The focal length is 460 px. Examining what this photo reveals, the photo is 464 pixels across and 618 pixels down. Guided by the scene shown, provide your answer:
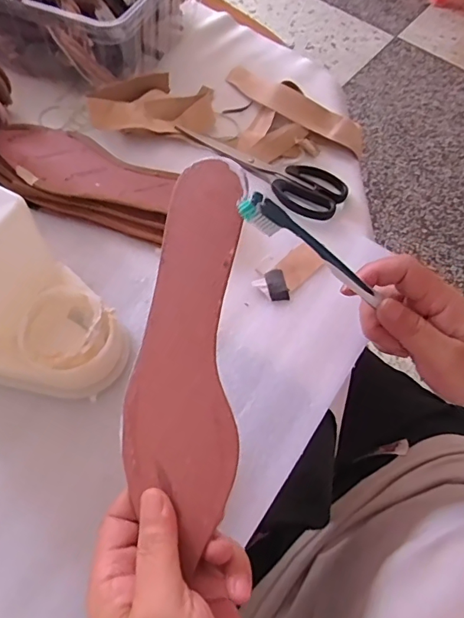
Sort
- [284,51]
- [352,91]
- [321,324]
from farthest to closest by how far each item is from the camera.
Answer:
[352,91] → [284,51] → [321,324]

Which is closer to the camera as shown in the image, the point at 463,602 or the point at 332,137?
the point at 463,602

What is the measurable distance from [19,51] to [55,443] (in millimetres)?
441

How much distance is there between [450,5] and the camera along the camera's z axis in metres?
1.91

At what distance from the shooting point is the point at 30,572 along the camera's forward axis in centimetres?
30.5

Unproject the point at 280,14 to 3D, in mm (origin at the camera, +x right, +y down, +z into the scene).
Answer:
(186, -1126, 1747)

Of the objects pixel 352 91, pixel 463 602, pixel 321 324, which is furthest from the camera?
pixel 352 91

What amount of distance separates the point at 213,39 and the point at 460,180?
1.13 m

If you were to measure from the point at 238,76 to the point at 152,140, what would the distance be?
159 mm

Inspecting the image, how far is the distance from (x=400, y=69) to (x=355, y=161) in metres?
1.43

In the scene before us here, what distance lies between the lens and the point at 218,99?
21.70 inches

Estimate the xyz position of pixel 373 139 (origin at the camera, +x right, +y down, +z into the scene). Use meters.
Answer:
(0.467, -0.558, 1.504)

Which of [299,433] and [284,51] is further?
[284,51]

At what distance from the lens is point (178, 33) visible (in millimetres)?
577

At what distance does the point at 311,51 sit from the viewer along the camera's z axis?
5.463 feet

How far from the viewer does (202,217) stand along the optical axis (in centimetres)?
28.3

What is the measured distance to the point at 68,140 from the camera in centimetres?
46.0

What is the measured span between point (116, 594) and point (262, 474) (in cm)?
12.8

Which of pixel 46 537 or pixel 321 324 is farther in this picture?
pixel 321 324

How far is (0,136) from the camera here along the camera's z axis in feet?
1.49

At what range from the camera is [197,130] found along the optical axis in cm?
51.7

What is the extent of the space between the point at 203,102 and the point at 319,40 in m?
1.43

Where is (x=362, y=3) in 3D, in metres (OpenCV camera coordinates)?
(0.521, -1.220, 1.824)
